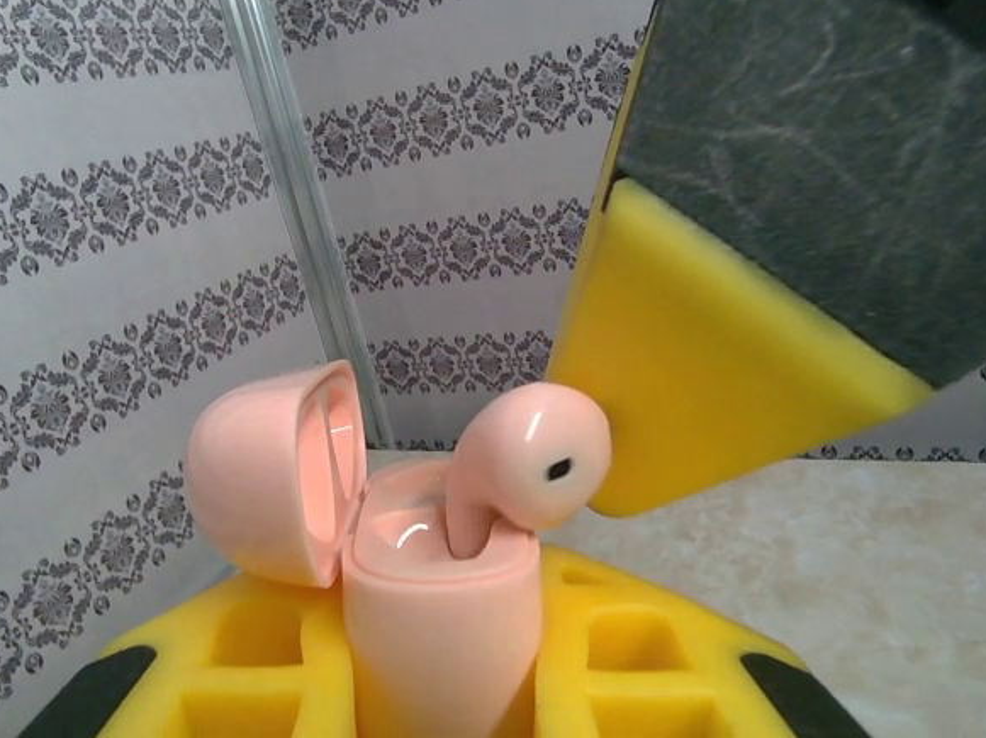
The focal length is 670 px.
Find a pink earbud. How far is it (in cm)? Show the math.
Position in the image: (533, 453)
Edge pixels: (446, 490), (608, 430)
Size in pixels = √((608 - 446)² + (490 - 430)²) = 173 px
Actual size ≈ 1.9 cm
Distance = focal length · actual size / size in pixels = 670 · 1.9 / 173 = 7.4 cm
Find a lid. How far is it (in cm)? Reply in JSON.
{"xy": [277, 448], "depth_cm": 6.5}
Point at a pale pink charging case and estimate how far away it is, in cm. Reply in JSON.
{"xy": [443, 628], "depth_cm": 6.0}
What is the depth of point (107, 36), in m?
0.568
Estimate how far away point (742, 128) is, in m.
0.064
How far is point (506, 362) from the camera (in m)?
0.737
